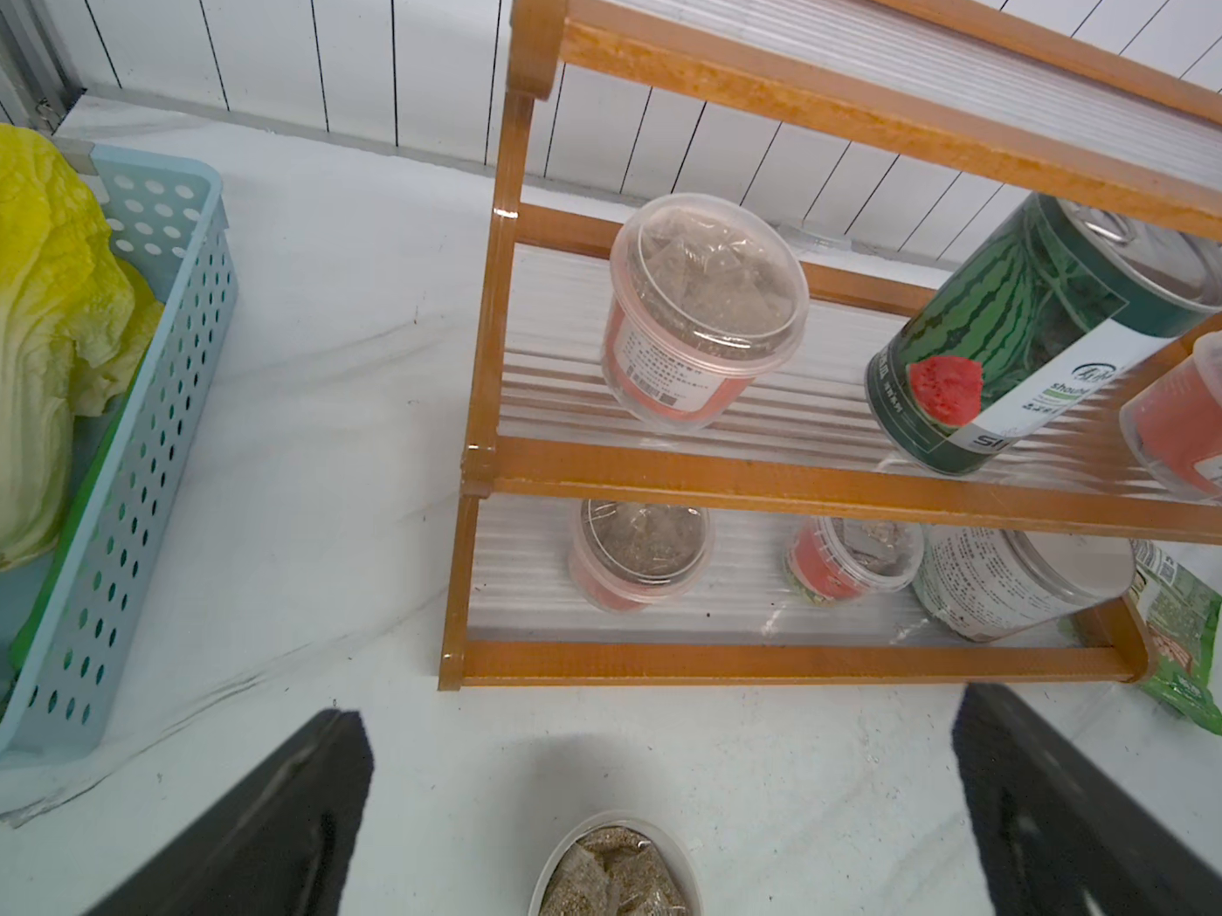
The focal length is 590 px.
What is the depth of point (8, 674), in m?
0.264
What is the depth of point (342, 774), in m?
0.088
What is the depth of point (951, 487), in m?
0.279
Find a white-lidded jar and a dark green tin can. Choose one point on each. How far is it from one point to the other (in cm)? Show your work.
White-lidded jar: pixel (706, 273), depth ≈ 22.1 cm
Dark green tin can: pixel (1084, 285), depth ≈ 20.6 cm
Gap across the image ≈ 13.0 cm
Depth gap = 22.1 - 20.6 = 1.5 cm
Straight-line distance = √(gap across the image² + depth gap²) = √(13.0² + 1.5²) = 13.1 cm
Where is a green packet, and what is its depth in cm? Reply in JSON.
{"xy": [1177, 604], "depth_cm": 49.1}
